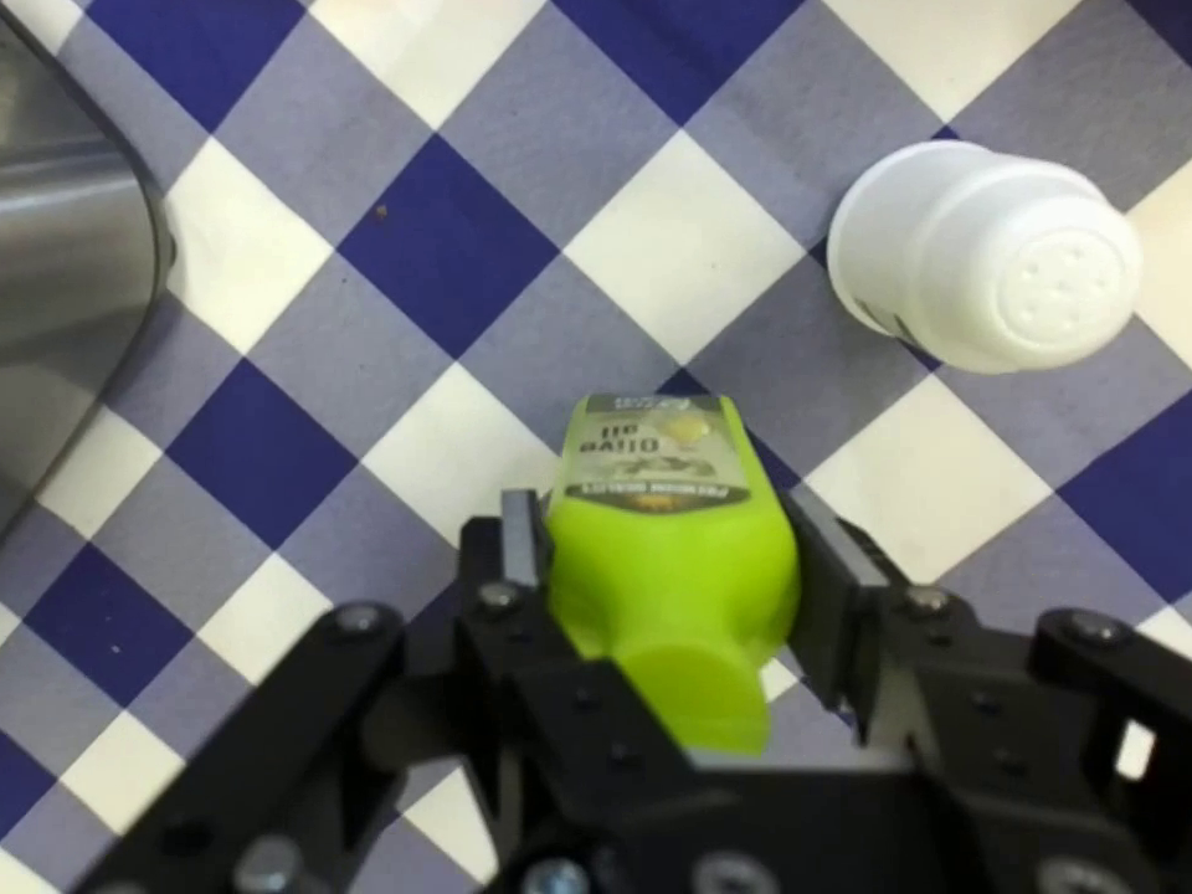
Is the white cup's width under 0.08 metres? yep
Compute the depth of the green bottle in camera coordinates. (in meters) 0.137
